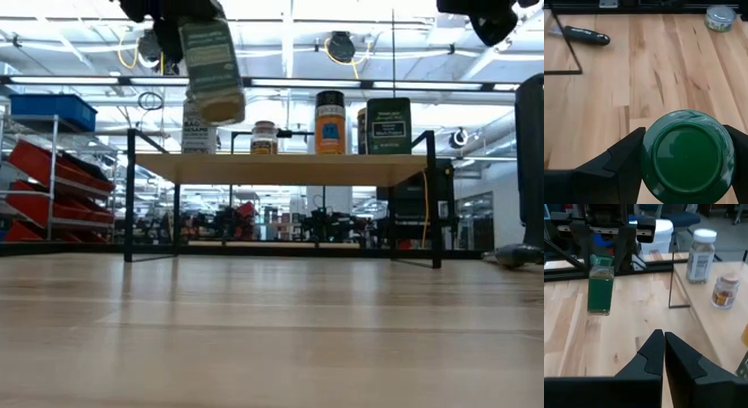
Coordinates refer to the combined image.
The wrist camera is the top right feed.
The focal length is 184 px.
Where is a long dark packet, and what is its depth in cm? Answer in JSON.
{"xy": [585, 36], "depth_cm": 44.8}
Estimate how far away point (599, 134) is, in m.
0.336
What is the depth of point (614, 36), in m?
0.492
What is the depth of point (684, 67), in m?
0.445
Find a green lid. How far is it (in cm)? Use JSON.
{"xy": [688, 153], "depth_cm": 7.8}
